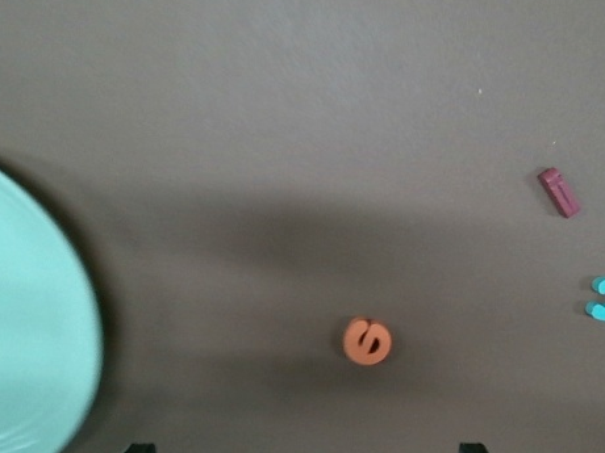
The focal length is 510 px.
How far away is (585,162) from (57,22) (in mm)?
274

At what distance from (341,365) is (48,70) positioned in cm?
21.3

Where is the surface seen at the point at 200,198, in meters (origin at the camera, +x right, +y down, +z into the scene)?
(-0.052, -0.014, 0.270)

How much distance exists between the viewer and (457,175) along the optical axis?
0.869ft

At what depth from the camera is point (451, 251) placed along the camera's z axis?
0.272 m

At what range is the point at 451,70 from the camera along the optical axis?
0.256 meters

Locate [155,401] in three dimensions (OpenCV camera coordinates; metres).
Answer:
(-0.083, 0.099, 0.289)

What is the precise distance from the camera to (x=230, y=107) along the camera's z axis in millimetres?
262

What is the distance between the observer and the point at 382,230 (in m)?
0.271

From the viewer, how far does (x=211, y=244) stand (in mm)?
274

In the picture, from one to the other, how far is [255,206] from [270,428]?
13.0 centimetres

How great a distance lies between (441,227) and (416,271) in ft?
0.089

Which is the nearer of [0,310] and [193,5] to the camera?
[193,5]

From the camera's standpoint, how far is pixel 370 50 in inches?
10.08

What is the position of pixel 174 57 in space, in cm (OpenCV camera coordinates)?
(-6.2, -8.2, 25.9)

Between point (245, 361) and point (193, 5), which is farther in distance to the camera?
point (245, 361)

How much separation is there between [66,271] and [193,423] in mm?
110

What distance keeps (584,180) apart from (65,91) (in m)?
0.270

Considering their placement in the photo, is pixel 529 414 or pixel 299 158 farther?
pixel 529 414

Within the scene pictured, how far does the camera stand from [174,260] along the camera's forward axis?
10.85 inches

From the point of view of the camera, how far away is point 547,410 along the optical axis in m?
0.286
